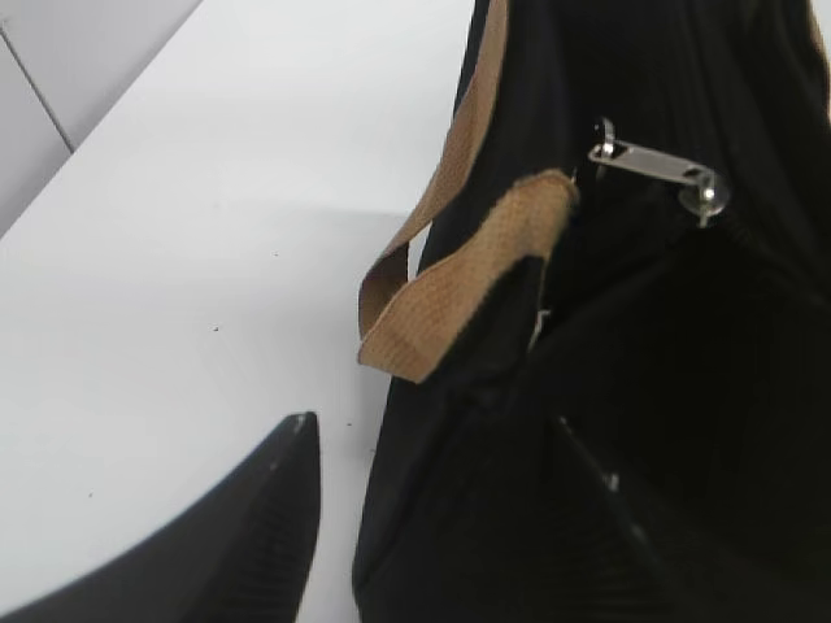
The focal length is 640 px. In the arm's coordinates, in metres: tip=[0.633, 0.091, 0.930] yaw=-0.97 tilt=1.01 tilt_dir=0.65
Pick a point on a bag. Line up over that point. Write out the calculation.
Bag: pixel (639, 506)
Where the gripper would land: (451, 597)
Offset right in the picture ~ 0.029 m
Offset up in the picture ~ -0.018 m, after correcting for the viewing angle (in raw pixels, the point is above the landing spot)
Picture right, in the arm's axes = (cos(yaw), sin(yaw)) = (cos(-0.97), sin(-0.97)) = (0.565, -0.825)
Picture up, in the arm's axes = (-sin(yaw), cos(yaw)) = (0.825, 0.565)
Move = offset right * picture right + offset up * picture up = 0.029 * (0.565, -0.825) + (-0.018) * (0.825, 0.565) = (0.002, -0.034) m
Target = tip + move = (0.633, 0.091) + (0.002, -0.034) = (0.635, 0.057) m
Length of the move = sqrt(0.002**2 + (-0.034)**2) = 0.034 m
Already lined up (within 0.02 m)? 0.034 >= 0.02, so no
